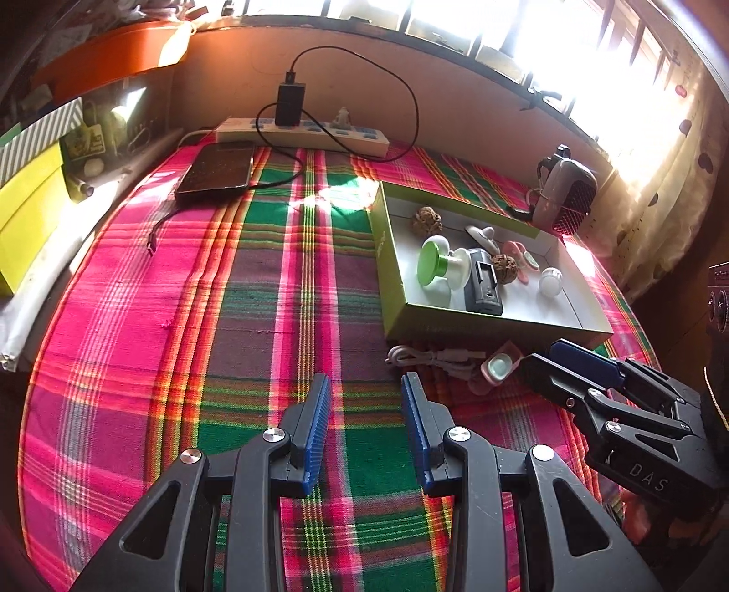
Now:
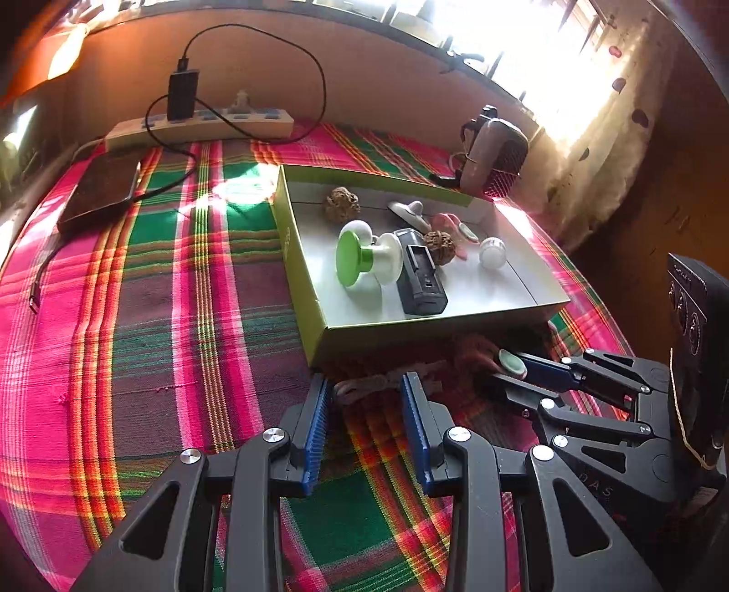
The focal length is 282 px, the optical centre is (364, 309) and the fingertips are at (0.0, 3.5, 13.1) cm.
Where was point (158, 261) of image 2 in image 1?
[271, 240]
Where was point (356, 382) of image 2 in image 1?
[414, 351]
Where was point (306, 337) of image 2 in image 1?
[387, 316]
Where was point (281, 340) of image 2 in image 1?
[366, 315]
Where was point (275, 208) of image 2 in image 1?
[372, 216]
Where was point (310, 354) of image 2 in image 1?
[388, 328]
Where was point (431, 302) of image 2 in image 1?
[489, 309]
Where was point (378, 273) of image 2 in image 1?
[450, 279]
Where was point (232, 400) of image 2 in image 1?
[320, 350]
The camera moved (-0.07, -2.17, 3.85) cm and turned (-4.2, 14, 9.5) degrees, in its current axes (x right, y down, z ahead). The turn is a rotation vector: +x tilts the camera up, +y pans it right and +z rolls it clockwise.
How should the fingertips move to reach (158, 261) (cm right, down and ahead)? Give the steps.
Match in image 1: (271, 240)
Lens distortion: too large to triangulate
Depth ≈ 14.0 cm
Right of the camera ≈ -12.9 cm
Down from the camera ≈ -3.0 cm
From the fingertips = (right, down, depth) - fingertips = (-12.9, -3.0, 14.0) - (0.0, 3.5, 13.1) = (-12.9, -6.5, 0.9) cm
Would closing now pinch that exact spot? no
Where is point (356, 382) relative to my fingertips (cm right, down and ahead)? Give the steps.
Match in image 1: (414, 351)
Lens distortion: small
Without the rotation = (414, 351) rotated by (4.2, -14, -9.5) degrees = (349, 327)
Parallax in y = 327 - 382 = -55 px
Pixels from centre = 327 - 309 = 18 px
Depth = (focal length × move down - pixels from centre × move ahead) / parallax = (282 × (-2.17) - 18 × 3.85) / (-55) = (-611.94 - 69.3) / (-55) = -681.24 / (-55) = 12.4 cm
Right of the camera = (x - centre x) × depth / focal length = (356 - 364) × 12.4 / 282 = -0.4 cm
Down from the camera = (y - centre y) × depth / focal length = (382 - 309) × 12.4 / 282 = 3.2 cm
From the fingertips = (right, down, depth) - fingertips = (-0.4, 3.2, 12.4) - (0.0, 3.5, 13.1) = (-0.4, -0.3, -0.7) cm
Would closing now pinch that exact spot? yes
